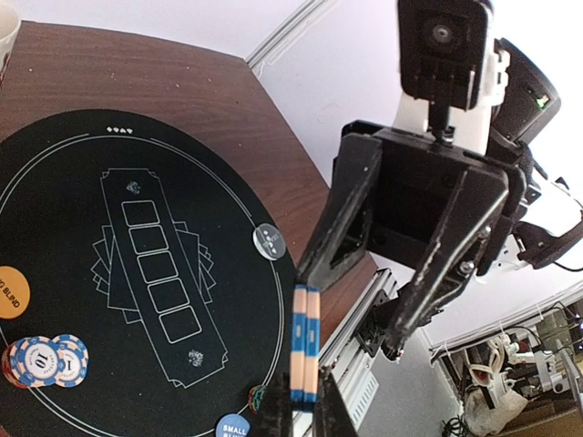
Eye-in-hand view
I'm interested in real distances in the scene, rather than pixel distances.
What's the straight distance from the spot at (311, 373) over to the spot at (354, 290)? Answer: I get 58.0 centimeters.
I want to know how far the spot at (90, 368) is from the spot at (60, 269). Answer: Roughly 10.0 centimeters.
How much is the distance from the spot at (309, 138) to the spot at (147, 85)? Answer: roughly 47.6 centimeters
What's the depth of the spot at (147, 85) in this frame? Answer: About 44.7 centimeters.
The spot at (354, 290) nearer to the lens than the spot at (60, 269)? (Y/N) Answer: N
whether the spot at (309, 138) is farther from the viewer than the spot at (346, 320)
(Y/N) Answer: Y
